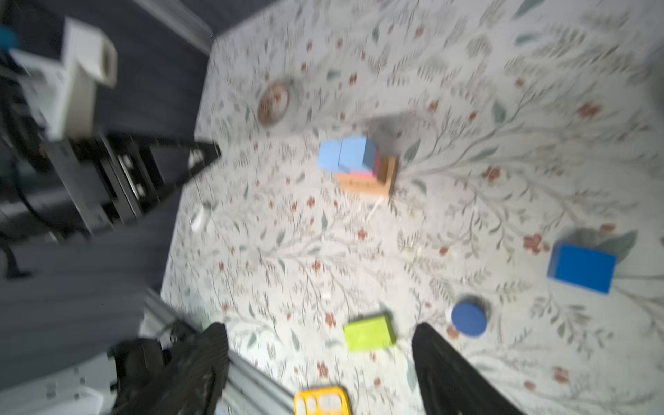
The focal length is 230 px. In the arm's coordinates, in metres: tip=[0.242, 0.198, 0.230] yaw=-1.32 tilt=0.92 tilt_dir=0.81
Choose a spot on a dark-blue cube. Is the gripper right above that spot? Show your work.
Dark-blue cube: at (579, 265)
Going straight down, the gripper lands at: (427, 294)
Error right in the picture ≈ 0.123 m
Error up in the picture ≈ 0.027 m
Picture right, in the arm's axes = (cos(yaw), sin(yaw)) = (cos(-1.32), sin(-1.32)) = (0.248, -0.969)
Picture up, in the arm's axes = (-sin(yaw), cos(yaw)) = (0.969, 0.248)
Move = error right × picture right + error up × picture up = 0.123 × (0.248, -0.969) + 0.027 × (0.969, 0.248) = (0.057, -0.112) m
New position = tip + move = (0.242, 0.198) + (0.057, -0.112) = (0.299, 0.086) m
Distance to move = √(0.057² + (-0.112)²) = 0.126 m
Lined up (within 0.02 m)? 0.126 ≥ 0.02, so no
